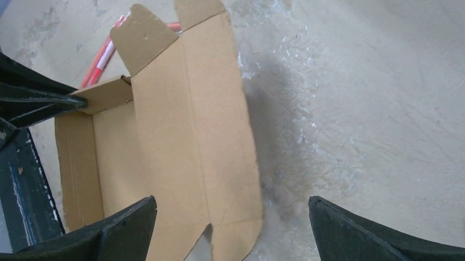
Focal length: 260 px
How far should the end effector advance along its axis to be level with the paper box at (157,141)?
9.3 centimetres.
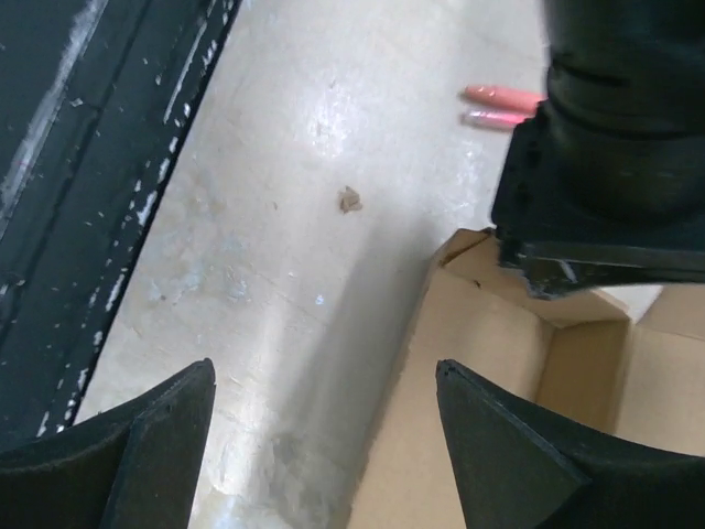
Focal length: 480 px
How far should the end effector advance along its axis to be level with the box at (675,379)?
4.0 centimetres.
